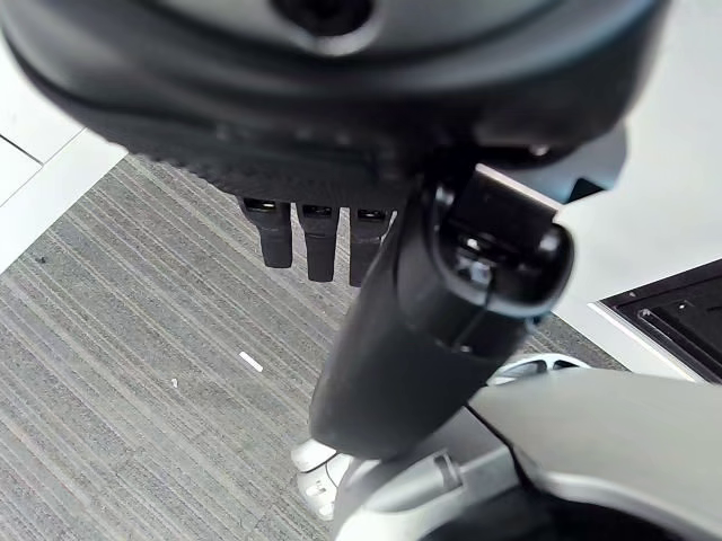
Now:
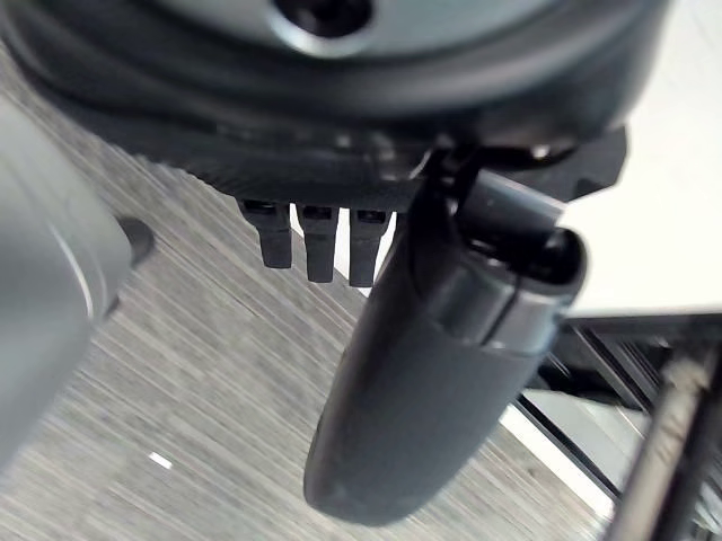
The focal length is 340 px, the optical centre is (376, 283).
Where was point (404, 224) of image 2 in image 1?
on the gripper
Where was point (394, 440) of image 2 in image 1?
moved
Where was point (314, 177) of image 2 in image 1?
on the gripper
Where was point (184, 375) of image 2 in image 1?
hidden
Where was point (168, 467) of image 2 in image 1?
hidden
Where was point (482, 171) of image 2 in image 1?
on the gripper
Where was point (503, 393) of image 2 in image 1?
on the gripper
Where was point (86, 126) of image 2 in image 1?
on the gripper
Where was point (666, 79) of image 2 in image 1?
out of view
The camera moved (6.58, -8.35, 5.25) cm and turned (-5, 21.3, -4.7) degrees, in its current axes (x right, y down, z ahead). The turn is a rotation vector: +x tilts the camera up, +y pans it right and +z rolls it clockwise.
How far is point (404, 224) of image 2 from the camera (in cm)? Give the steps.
Match in image 1: it moves with the camera, so can't triangulate
Estimated depth ≈ 6.1 cm
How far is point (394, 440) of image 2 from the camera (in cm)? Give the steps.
Match in image 1: it moved, so can't triangulate
Estimated depth ≈ 6.8 cm
